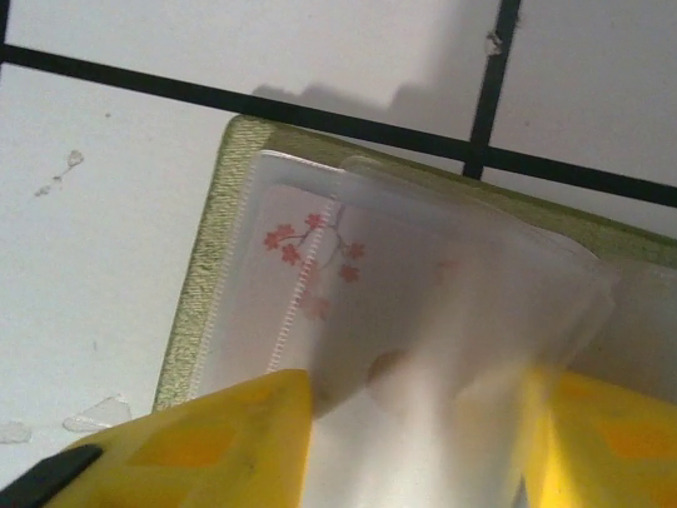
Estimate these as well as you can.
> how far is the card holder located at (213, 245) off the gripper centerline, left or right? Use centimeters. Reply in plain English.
The sideways correction needed to align the end effector with the card holder located at (213, 245) is 4.0 cm to the left.
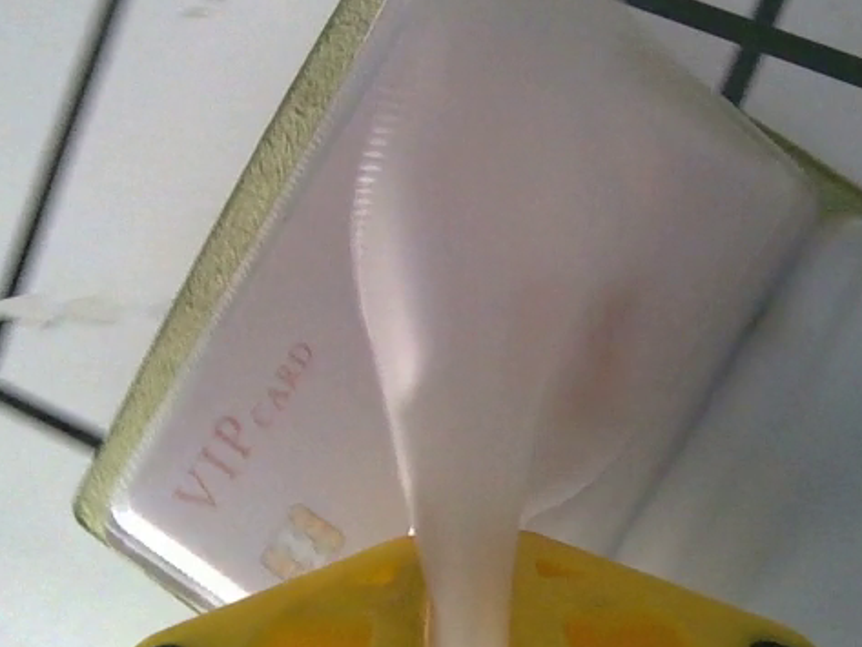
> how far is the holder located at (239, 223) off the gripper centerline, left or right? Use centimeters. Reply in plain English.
The sideways correction needed to align the end effector with the holder located at (239, 223) is 3.6 cm to the left.
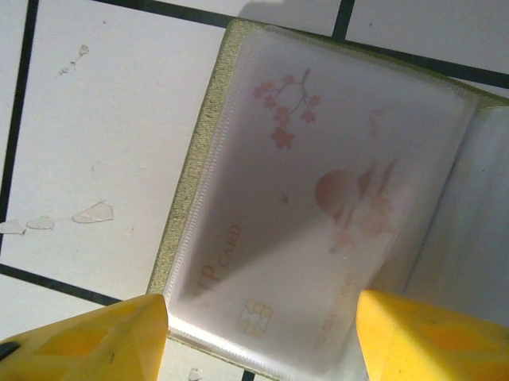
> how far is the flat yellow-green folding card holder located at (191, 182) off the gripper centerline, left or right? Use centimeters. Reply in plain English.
The sideways correction needed to align the end effector with the flat yellow-green folding card holder located at (191, 182) is 2.2 cm to the left.
